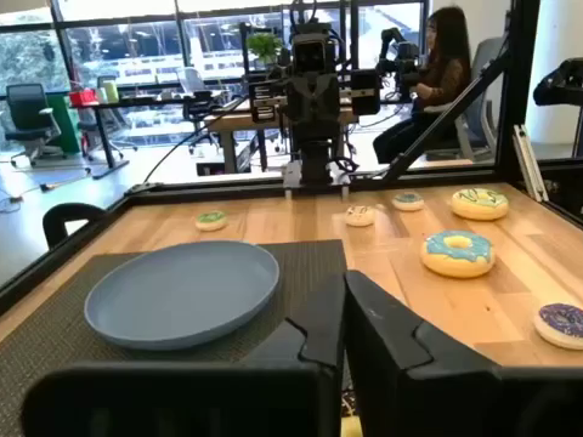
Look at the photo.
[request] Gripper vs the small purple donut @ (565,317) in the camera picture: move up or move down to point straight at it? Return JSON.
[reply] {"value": "down"}
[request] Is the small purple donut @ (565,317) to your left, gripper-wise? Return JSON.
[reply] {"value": false}
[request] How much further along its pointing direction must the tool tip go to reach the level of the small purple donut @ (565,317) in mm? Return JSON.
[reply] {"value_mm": 200}
